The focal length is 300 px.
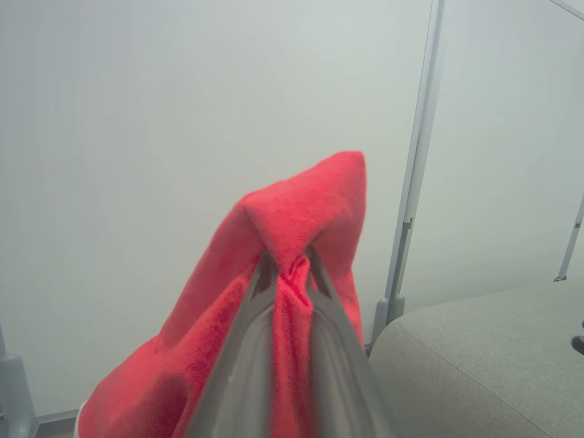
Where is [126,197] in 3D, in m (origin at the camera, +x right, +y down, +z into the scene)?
(-0.324, -0.042, 0.583)

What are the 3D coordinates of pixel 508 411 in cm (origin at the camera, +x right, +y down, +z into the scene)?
(31.7, 28.1, 40.3)

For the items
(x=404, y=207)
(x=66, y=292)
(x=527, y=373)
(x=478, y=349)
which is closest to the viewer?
(x=527, y=373)

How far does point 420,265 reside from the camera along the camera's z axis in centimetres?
99.1

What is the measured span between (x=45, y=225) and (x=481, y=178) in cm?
119.3

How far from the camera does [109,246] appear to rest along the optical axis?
1.933 ft

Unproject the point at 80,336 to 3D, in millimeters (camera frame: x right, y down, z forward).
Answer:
(-441, 246, 601)

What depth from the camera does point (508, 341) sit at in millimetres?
518

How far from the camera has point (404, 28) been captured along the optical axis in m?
0.750

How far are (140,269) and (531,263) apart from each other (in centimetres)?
150.0

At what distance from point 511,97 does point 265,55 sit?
32.96 inches

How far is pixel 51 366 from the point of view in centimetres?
58.8

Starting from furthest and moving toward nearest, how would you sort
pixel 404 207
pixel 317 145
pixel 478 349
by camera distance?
pixel 404 207 → pixel 317 145 → pixel 478 349

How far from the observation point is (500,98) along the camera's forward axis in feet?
3.072

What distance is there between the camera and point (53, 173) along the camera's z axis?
1.724ft

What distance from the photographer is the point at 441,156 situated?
2.967 ft

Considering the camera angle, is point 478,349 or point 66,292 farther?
point 66,292

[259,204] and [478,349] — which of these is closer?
[259,204]

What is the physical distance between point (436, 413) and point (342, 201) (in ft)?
1.866

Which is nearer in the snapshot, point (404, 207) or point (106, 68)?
point (106, 68)

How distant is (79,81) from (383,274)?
2.895 ft

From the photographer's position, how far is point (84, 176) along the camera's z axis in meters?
0.547

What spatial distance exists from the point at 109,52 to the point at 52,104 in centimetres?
13.1
